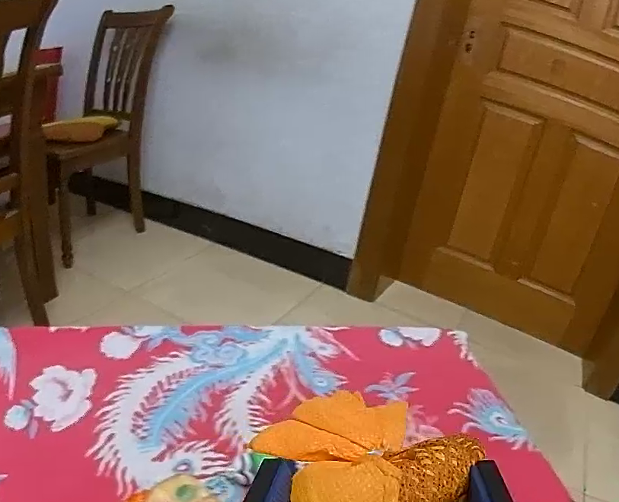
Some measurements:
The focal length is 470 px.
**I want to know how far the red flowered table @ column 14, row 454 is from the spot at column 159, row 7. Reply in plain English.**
Looks like 185.1 cm.

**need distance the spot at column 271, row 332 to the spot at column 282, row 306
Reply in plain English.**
About 109.7 cm, straight-line.

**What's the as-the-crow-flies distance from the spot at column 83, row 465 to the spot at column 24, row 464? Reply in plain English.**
4.8 cm or so.

